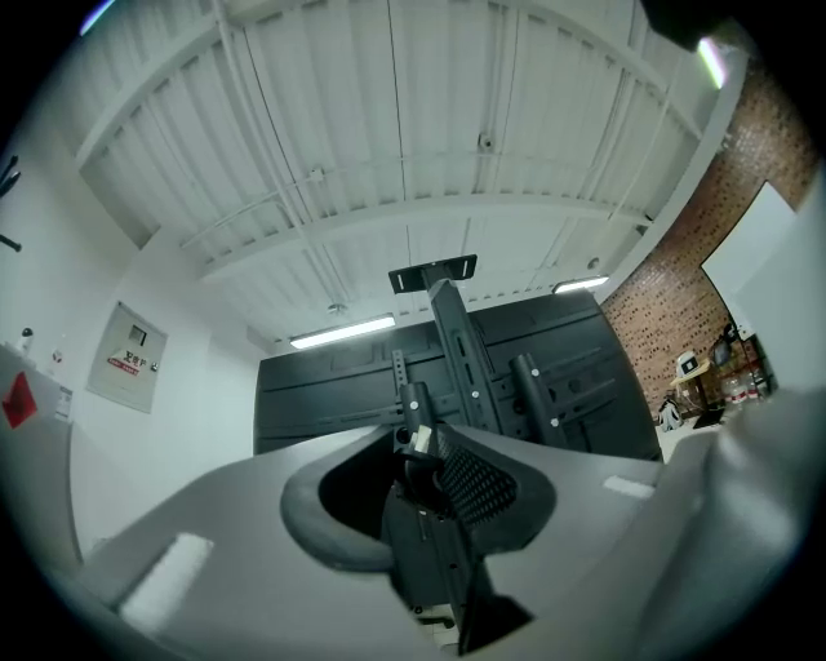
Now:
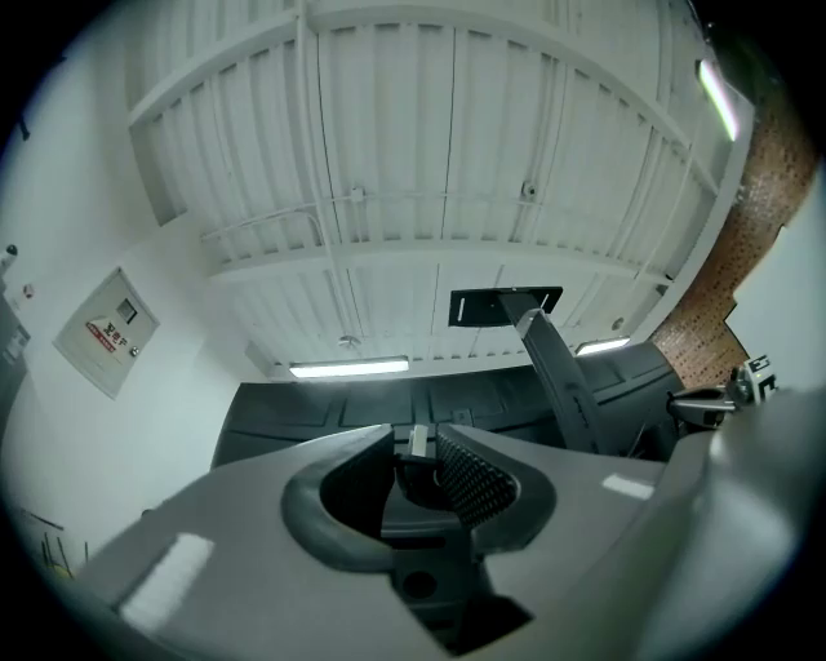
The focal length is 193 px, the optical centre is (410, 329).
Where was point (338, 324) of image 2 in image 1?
[325, 295]
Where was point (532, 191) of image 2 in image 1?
[488, 143]
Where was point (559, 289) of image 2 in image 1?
[475, 257]
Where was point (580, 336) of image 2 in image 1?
[557, 275]
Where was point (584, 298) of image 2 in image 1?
[557, 240]
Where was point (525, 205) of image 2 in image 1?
[484, 157]
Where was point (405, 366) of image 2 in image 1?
[392, 321]
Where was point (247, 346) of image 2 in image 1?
[247, 332]
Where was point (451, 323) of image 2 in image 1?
[397, 291]
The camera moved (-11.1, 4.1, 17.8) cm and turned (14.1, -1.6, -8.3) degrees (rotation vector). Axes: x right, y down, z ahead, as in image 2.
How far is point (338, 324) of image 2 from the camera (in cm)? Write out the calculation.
Match in image 1: (325, 295)
Lens distortion: small
Without the rotation = (325, 295) rotated by (-14.1, 1.6, 8.3) degrees = (335, 332)
Parallax in y = 332 − 324 = 8 px, too small to triangulate
Estimated depth ≈ 193.4 cm
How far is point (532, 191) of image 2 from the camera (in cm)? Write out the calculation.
Match in image 1: (488, 143)
Lens distortion: too large to triangulate
Estimated depth ≈ 102.9 cm
